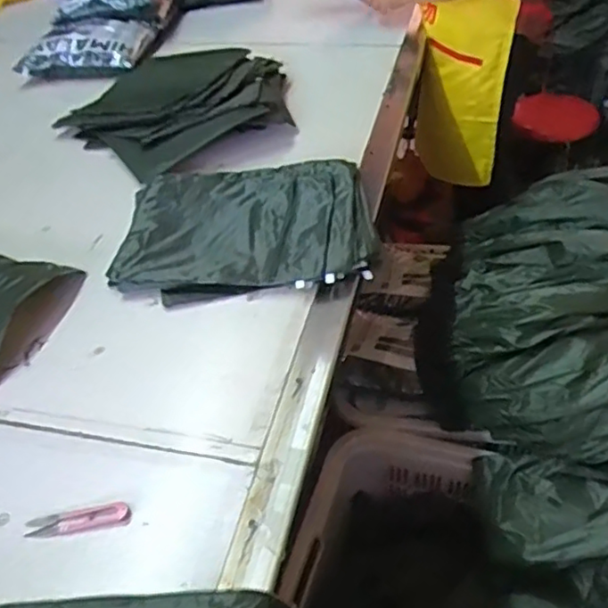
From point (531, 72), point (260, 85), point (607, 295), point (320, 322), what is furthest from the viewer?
point (531, 72)

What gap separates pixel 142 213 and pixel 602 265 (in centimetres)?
81.4

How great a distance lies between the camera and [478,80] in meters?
1.573

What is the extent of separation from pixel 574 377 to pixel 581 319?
0.325 ft

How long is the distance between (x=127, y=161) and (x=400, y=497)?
81.6 cm

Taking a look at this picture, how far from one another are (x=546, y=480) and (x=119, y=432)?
738 millimetres

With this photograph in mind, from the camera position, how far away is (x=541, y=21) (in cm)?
159.8

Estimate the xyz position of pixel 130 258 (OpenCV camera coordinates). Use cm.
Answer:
(-25.0, -6.6, 92.3)

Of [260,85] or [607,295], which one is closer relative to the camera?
[607,295]

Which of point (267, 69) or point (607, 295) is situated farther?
point (267, 69)

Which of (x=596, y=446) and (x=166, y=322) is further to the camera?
(x=596, y=446)

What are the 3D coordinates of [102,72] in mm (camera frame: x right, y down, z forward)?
(-493, -568, 1574)

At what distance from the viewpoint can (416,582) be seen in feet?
3.531

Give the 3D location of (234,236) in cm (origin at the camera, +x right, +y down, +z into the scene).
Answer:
(-10.6, -10.3, 98.3)

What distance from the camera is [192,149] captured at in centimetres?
119.3

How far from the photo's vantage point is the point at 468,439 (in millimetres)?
1175

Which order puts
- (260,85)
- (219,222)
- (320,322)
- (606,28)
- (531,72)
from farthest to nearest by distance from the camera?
(606,28), (531,72), (260,85), (219,222), (320,322)

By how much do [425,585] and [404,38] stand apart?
1.313 meters

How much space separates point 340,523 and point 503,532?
11.42 inches

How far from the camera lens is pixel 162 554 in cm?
60.9

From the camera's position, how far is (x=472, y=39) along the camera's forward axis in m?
1.565

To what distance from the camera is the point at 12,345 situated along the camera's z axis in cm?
79.9

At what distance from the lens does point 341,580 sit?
3.576 ft
